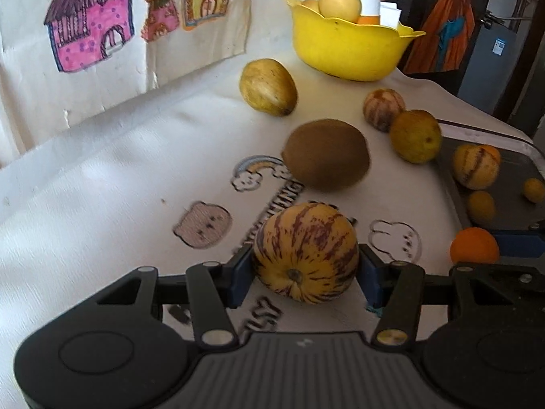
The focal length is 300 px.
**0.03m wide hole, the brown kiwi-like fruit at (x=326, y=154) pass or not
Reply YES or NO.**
NO

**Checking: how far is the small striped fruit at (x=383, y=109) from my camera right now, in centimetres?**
30.4

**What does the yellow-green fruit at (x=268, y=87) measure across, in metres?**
0.063

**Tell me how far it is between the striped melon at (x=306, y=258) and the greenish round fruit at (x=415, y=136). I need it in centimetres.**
17.9

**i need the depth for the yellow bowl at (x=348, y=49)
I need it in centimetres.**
36.4

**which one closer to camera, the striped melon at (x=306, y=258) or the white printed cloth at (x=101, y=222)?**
striped melon

